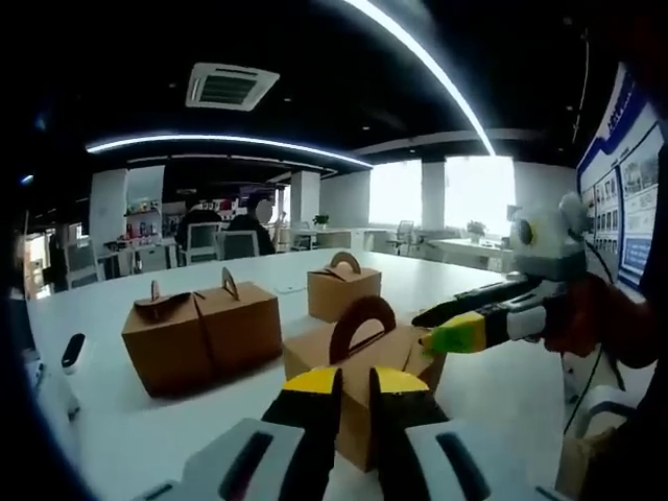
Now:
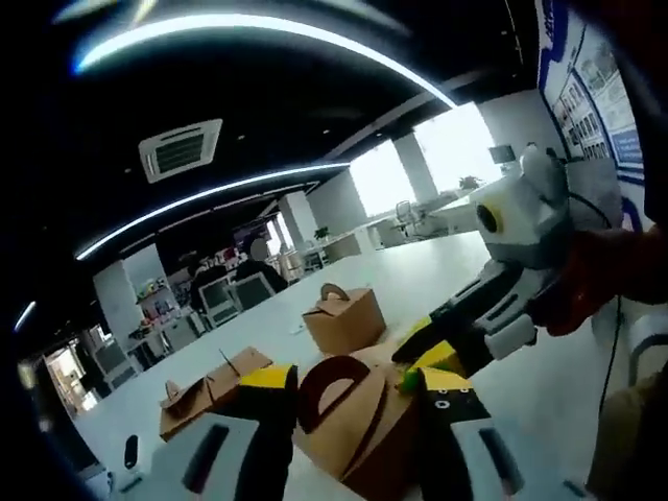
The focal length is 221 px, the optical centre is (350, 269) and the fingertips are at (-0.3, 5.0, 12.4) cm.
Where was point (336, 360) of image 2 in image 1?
[371, 301]
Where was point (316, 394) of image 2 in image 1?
[353, 325]
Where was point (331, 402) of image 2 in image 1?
[360, 341]
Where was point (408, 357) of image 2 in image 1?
[427, 324]
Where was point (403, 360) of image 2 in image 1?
[423, 325]
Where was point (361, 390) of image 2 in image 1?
[389, 339]
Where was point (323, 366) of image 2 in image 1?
[361, 303]
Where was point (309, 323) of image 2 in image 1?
[313, 282]
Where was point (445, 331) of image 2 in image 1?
[470, 307]
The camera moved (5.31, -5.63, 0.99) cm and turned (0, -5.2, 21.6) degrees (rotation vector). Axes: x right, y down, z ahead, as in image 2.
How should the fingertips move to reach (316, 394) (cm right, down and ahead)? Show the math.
In image 1: (353, 325)
Lens distortion: too large to triangulate
Estimated depth ≈ 13.5 cm
Right of the camera ≈ -2.4 cm
Down from the camera ≈ 8.7 cm
Offset = (right, down, depth) - fingertips = (-2.4, 8.7, 13.5) - (-0.3, 5.0, 12.4) = (-2.1, 3.7, 1.1) cm
Between the fingers? no
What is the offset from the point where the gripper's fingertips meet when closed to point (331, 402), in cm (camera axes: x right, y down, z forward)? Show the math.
In image 1: (360, 341)
Lens distortion: significant, but it mostly cancels in the depth
Corrected for the turn = (360, 341) rotated by (0, 5.2, -21.6) degrees = (406, 329)
Disparity in x = 406 - 331 = 75 px
Pixels from centre = 406 - 350 = 56 px
Depth = (focal length · move right - pixels from centre · move ahead) / disparity = (221 · 5.31 - 56 · 0.99) / 75 = (1173.51 - 55.44) / 75 = 1118.07 / 75 = 14.9 cm
Right of the camera ≈ -1.5 cm
Down from the camera ≈ 10.4 cm
Offset = (right, down, depth) - fingertips = (-1.5, 10.4, 14.9) - (-0.3, 5.0, 12.4) = (-1.2, 5.4, 2.5) cm
Between the fingers? no
